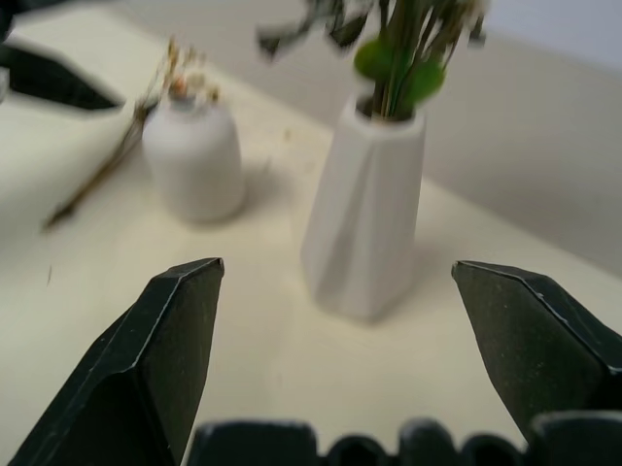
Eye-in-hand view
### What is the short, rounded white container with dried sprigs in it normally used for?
Holding flowers or sprigs

### From point (x=503, y=323), how far is the tall vase at (x=364, y=218)?
134 millimetres

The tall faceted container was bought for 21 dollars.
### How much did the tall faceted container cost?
The tall faceted container cost 21 dollars.

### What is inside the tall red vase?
The tall vase is white, not red, and it holds green leaves and stems.

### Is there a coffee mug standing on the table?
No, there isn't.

### Q: distance between point (x=296, y=201) and point (x=503, y=291)?
279 millimetres

### How far back from the lens is the tall vase at (x=364, y=218)?
211 millimetres

### For point (x=296, y=201) and point (x=503, y=291), whose distance to the camera is larger?
Point (x=296, y=201)

